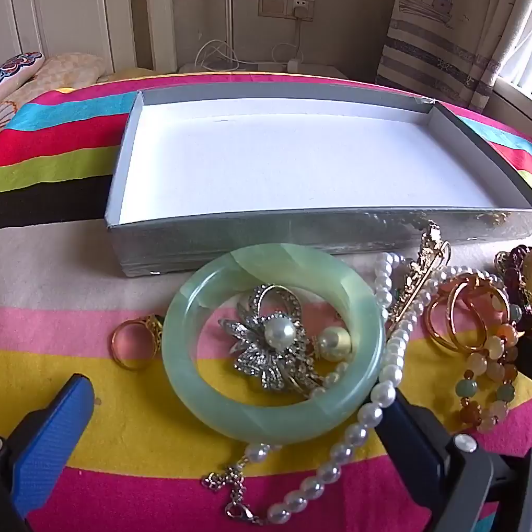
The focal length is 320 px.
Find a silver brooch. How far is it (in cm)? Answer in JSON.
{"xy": [274, 349], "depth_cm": 11.8}
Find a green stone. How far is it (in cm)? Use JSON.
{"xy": [465, 387], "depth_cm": 10.0}
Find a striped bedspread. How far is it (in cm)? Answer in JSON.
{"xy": [1, 312], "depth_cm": 13.4}
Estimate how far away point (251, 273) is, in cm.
12.6
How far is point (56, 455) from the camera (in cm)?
7.7
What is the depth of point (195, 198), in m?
0.175
